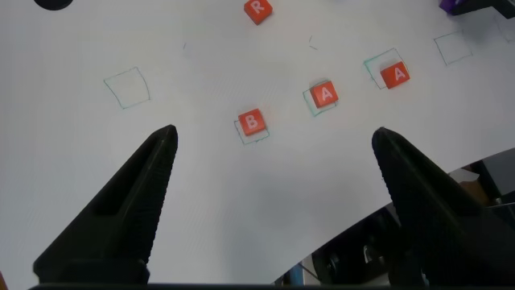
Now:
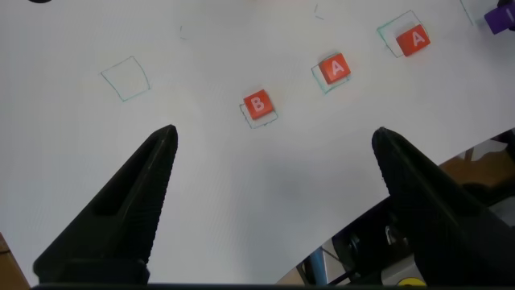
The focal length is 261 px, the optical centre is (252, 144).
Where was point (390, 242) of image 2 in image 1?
[367, 261]
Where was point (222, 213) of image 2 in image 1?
[210, 223]
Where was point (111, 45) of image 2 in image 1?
[116, 55]
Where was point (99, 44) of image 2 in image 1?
[105, 53]
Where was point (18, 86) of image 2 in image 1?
[19, 86]
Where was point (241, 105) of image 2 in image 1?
[235, 122]
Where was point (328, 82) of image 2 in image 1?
[318, 106]
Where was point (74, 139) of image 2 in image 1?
[70, 142]
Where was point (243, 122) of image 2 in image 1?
[236, 137]
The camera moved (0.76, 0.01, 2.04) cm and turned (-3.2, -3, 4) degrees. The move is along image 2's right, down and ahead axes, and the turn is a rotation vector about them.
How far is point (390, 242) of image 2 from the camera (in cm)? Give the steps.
In image 1: (367, 261)
Lens distortion: small
Corrected for the turn = (367, 261) rotated by (3.2, 3, -4) degrees = (388, 238)
Parallax in y = 238 - 242 = -4 px, too small to triangulate
Depth by eye: about 39.3 cm
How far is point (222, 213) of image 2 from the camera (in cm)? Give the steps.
In image 1: (210, 223)
Lens distortion: small
Corrected for the turn = (210, 223) rotated by (3.2, 3, -4) degrees = (229, 209)
Parallax in x = 229 - 222 = 7 px, too small to triangulate
Depth by eye: about 35.1 cm
